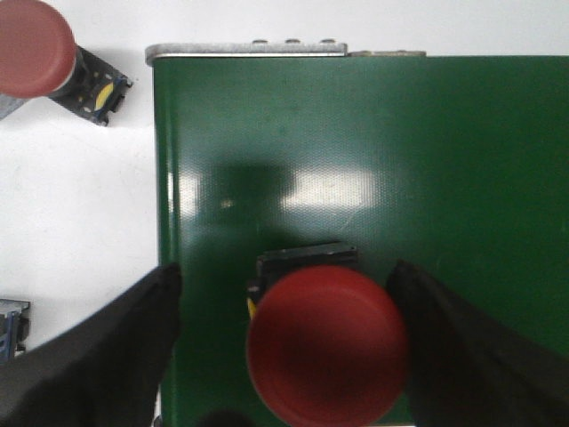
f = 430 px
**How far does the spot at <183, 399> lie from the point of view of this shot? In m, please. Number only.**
0.173

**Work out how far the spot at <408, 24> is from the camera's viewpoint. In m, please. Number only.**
0.248

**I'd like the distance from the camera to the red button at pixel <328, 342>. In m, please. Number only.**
0.101

